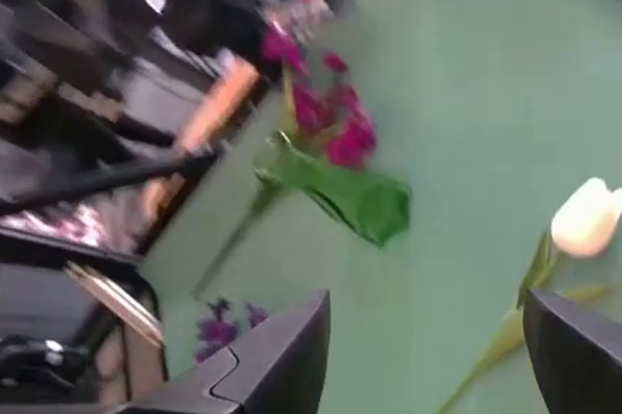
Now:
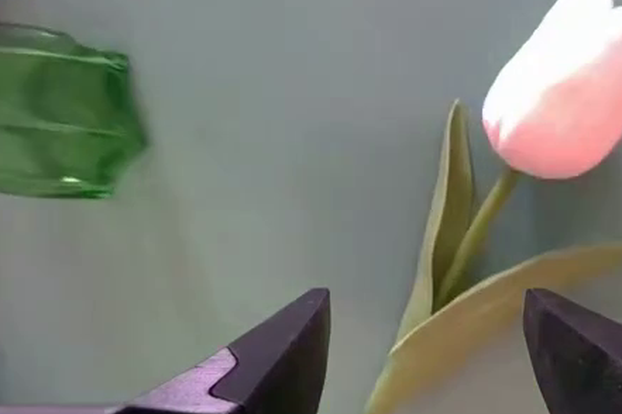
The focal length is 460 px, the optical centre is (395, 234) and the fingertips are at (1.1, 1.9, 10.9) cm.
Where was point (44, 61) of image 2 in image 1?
[380, 185]
